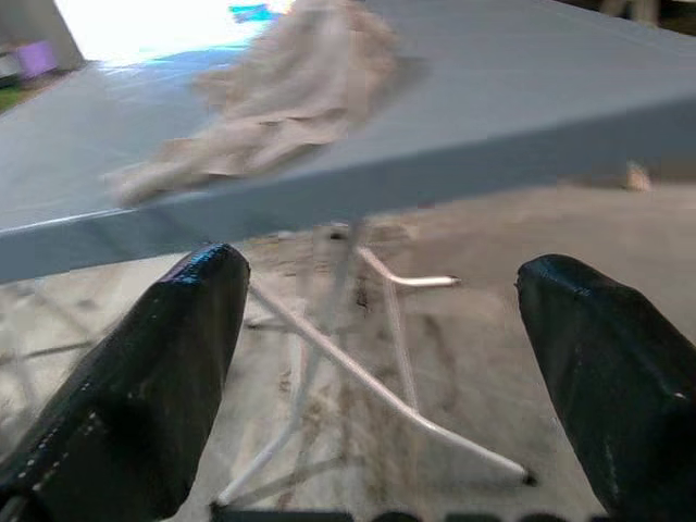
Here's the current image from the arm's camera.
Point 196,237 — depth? Approximately 0.302m.
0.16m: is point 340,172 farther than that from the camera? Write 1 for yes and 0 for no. 1
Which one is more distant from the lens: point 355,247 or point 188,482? Point 355,247.
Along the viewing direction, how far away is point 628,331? Approximately 0.066m.
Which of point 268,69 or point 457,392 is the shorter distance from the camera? Point 268,69.
